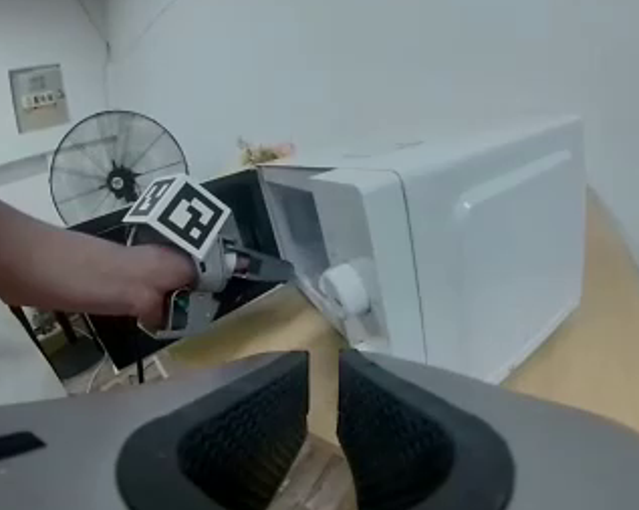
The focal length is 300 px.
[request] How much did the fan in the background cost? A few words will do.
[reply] Can't tell from a photo
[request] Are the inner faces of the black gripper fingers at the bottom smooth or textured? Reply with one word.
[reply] Textured
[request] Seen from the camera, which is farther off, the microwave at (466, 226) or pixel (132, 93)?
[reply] Pixel (132, 93).
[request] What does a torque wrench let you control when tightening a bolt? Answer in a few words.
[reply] How tightly it's turned
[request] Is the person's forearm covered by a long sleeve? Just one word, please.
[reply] No
